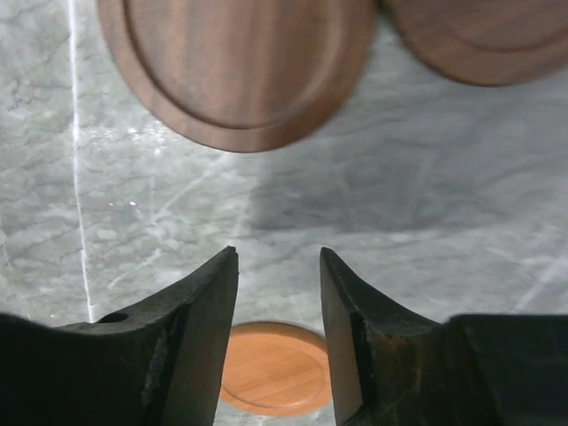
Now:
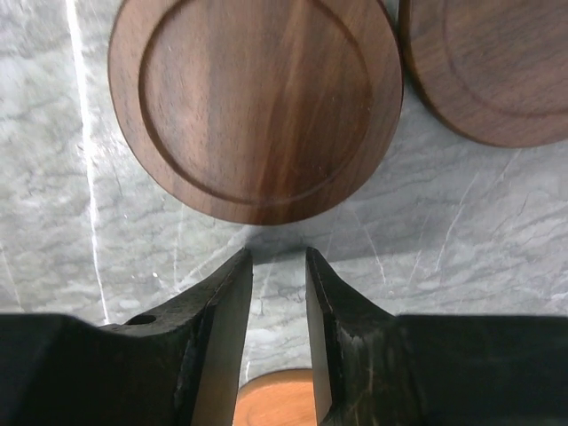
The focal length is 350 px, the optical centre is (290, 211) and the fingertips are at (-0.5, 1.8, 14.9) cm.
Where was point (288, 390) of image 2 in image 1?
[257, 342]
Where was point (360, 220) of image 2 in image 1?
[333, 159]
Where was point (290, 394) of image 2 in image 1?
[259, 347]
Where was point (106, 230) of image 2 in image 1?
[88, 150]
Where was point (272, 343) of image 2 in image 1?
[243, 290]
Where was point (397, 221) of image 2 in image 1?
[369, 163]
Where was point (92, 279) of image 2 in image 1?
[72, 203]
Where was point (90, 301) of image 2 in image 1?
[69, 228]
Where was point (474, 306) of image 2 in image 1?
[444, 265]
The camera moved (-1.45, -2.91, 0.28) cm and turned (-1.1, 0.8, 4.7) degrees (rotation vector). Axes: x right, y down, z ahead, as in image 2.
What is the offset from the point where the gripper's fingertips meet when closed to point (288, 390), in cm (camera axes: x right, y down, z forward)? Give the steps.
Same point in image 1: (257, 342)
Lens distortion: small
With the camera's turn undone = (257, 342) rotated by (1.1, -0.8, -4.7) degrees = (263, 337)
Shift in y = 337 - 390 = -53 px
Pixels from centre = 337 - 211 = 126 px
Depth = (focal length * move down - pixels from centre * move ahead) / shift = (350 * (-2.91) - 126 * 0.28) / (-53) = (-1018.5 - 35.28) / (-53) = -1053.78 / (-53) = 19.9 cm
Right of the camera = (x - centre x) * depth / focal length = (288 - 290) * 19.9 / 350 = -0.1 cm
Down from the camera = (y - centre y) * depth / focal length = (390 - 211) * 19.9 / 350 = 10.2 cm
Offset = (right, down, depth) - fingertips = (-0.1, 10.2, 19.9) - (-0.5, 1.8, 14.9) = (0.4, 8.4, 5.0) cm
Is that point where the fingertips would close? no
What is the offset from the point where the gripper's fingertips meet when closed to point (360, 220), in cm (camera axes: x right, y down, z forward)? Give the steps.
Same point in image 1: (333, 159)
Lens distortion: small
With the camera's turn undone = (333, 159) rotated by (1.1, -0.8, -4.7) degrees = (323, 149)
Shift in y = 149 - 220 = -71 px
Pixels from centre = 149 - 211 = -62 px
Depth = (focal length * move down - pixels from centre * move ahead) / shift = (350 * (-2.91) - (-62) * 0.28) / (-71) = (-1018.5 - (-17.36)) / (-71) = -1001.14 / (-71) = 14.1 cm
Right of the camera = (x - centre x) * depth / focal length = (360 - 290) * 14.1 / 350 = 2.8 cm
Down from the camera = (y - centre y) * depth / focal length = (220 - 211) * 14.1 / 350 = 0.4 cm
Offset = (right, down, depth) - fingertips = (2.8, 0.4, 14.1) - (-0.5, 1.8, 14.9) = (3.3, -1.4, -0.8) cm
Is that point where the fingertips would close? maybe
